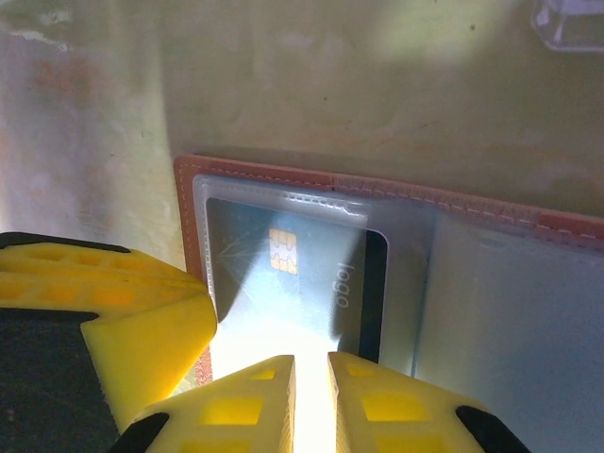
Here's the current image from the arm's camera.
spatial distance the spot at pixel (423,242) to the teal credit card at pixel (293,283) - 0.038 metres
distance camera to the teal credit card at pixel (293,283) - 0.101 metres
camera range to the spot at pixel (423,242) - 0.080 metres
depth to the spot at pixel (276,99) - 0.093 metres
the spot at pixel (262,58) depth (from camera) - 0.092 metres
